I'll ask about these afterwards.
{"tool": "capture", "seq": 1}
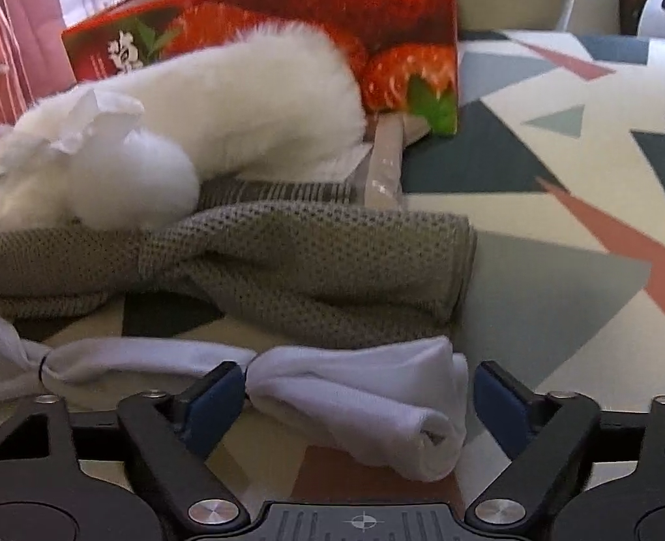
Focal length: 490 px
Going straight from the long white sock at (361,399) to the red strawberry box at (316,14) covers 25.5 cm.
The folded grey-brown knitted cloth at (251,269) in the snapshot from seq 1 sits 21.8 cm from the camera.
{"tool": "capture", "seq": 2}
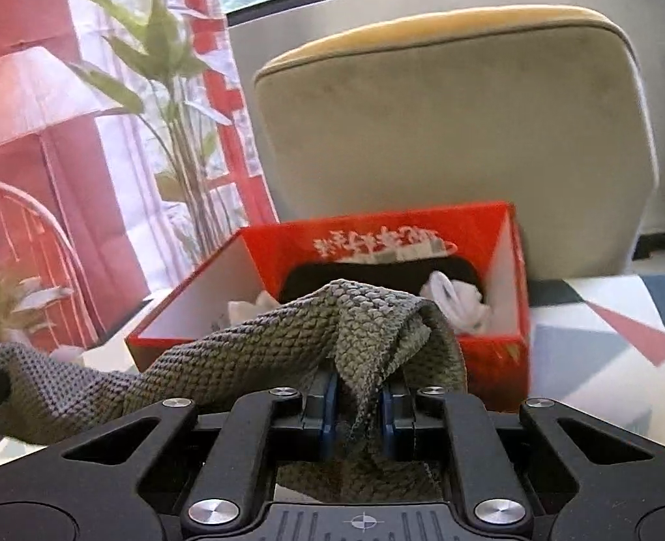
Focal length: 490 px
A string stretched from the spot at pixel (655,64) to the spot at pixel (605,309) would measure 140.1 cm.
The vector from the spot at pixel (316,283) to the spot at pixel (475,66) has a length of 28.0 cm.
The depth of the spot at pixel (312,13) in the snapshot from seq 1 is 28.7 cm.
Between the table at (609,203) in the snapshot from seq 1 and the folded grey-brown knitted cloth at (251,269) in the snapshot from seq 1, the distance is 20.9 cm.
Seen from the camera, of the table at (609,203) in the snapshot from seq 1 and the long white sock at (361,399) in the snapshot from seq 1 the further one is the table.
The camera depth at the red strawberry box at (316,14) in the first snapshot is 28.6 cm.
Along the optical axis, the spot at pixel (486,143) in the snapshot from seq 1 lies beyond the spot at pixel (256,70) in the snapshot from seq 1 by 7.6 cm.
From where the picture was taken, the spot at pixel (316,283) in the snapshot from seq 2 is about 53.2 cm away.
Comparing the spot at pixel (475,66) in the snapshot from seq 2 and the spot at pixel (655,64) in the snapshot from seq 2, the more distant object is the spot at pixel (655,64) in the snapshot from seq 2.
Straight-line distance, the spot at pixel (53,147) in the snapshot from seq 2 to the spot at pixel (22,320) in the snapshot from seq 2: 24.5 cm.
